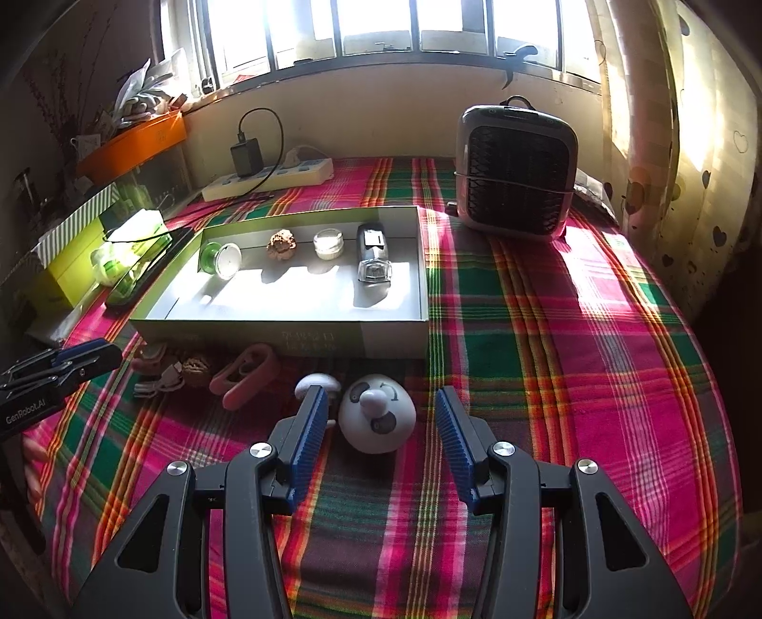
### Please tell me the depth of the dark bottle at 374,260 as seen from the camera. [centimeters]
22.3 centimeters.

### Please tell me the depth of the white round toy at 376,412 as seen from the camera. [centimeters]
13.7 centimeters.

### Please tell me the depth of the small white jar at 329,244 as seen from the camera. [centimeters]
25.5 centimeters.

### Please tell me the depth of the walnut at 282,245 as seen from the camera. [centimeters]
25.1 centimeters.

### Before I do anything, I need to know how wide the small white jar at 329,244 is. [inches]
1.1 inches.

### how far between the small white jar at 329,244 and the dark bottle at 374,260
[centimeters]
5.7 centimeters.

